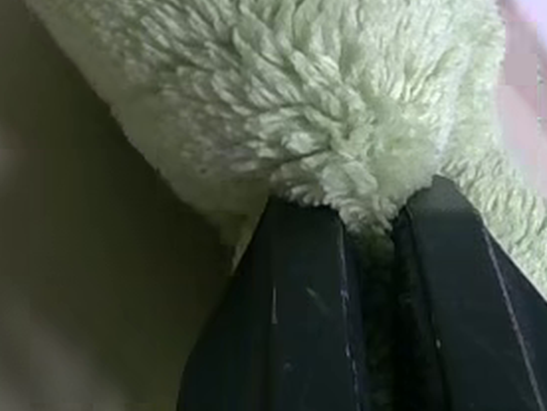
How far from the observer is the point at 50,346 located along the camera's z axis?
9.7 cm

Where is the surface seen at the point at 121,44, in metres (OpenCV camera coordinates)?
(-0.016, -0.017, 0.083)

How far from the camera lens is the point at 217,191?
0.09 m

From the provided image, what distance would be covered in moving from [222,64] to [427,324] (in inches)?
1.28

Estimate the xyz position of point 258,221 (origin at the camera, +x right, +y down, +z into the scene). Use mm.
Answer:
(-1, 1, 76)

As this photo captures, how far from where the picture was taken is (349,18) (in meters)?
0.08

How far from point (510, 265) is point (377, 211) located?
14mm

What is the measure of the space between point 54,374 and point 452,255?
51 millimetres

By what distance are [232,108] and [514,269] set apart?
0.03 metres

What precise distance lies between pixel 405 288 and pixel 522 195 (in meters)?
0.04

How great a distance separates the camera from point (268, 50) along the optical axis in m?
0.08

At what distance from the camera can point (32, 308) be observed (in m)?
0.10

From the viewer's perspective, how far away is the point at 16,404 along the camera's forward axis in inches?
3.61

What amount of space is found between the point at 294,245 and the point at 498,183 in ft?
0.12

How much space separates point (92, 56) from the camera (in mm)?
87

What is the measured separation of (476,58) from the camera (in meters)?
0.09

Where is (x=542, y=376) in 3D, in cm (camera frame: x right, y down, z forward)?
(2.2, 1.4, 6.6)

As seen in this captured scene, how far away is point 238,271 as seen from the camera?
0.236 ft
